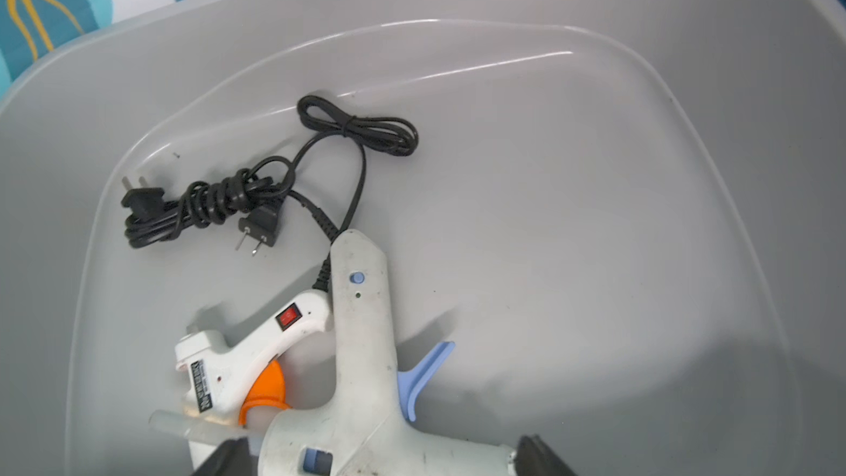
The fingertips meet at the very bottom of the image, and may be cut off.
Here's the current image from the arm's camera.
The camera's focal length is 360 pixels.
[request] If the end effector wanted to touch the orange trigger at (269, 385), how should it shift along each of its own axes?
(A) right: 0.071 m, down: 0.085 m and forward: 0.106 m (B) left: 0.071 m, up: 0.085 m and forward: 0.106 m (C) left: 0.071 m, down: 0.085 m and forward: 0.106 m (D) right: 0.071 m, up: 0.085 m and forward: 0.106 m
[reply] (C)
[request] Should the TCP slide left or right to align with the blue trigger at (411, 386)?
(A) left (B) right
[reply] (B)
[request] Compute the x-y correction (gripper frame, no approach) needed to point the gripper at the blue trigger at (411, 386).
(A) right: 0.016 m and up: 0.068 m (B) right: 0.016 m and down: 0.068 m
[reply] (B)
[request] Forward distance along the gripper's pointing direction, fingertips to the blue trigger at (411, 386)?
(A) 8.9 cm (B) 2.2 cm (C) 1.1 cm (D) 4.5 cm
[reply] (A)
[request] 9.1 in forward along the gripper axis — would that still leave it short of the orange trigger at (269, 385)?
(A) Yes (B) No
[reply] (B)
